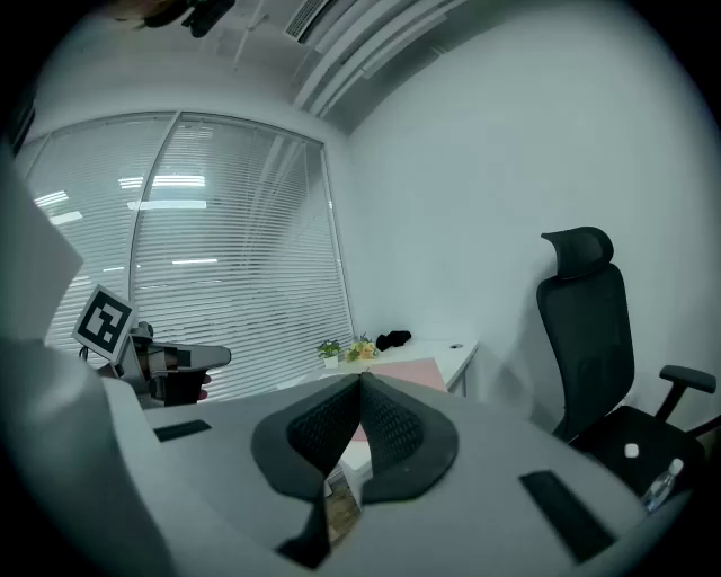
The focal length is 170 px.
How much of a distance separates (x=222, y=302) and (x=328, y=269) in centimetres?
60.5

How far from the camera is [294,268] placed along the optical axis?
2.922 ft

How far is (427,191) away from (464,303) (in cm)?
67.5

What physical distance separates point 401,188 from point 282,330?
1107 mm

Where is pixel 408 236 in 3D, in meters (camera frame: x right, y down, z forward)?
(0.288, -0.324, 1.018)

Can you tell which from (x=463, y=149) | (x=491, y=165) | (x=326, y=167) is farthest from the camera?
(x=326, y=167)

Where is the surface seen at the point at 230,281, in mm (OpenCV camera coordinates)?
(-599, -32, 663)

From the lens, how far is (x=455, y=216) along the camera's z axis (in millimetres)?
794

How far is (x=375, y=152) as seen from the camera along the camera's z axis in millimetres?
1137

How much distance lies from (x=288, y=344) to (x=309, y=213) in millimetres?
789

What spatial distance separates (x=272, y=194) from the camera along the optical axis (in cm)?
86.0

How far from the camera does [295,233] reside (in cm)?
92.9

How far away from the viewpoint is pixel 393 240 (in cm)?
110.3

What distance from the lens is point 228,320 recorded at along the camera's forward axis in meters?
0.628

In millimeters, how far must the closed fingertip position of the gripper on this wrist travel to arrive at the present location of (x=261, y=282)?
818

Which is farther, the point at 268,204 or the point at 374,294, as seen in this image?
the point at 374,294

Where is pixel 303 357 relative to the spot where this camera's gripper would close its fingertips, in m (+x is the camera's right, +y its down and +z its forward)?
(-0.296, 0.308, 0.714)

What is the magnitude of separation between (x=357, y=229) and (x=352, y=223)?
58 mm

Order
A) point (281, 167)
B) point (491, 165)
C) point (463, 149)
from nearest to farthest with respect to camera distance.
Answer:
point (491, 165) → point (463, 149) → point (281, 167)

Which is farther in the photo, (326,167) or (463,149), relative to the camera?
(326,167)

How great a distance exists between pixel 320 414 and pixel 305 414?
1.0cm

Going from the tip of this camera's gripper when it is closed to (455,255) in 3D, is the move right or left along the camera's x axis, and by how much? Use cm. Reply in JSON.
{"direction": "right", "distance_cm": 49.5}

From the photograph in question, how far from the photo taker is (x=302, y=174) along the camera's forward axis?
40.11 inches

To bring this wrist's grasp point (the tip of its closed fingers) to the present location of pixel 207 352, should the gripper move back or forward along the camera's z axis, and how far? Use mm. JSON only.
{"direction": "forward", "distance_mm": 50}

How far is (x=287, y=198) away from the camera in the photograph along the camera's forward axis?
3.034 feet

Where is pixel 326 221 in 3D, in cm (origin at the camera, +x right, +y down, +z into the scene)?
(-24.3, -44.9, 109.2)
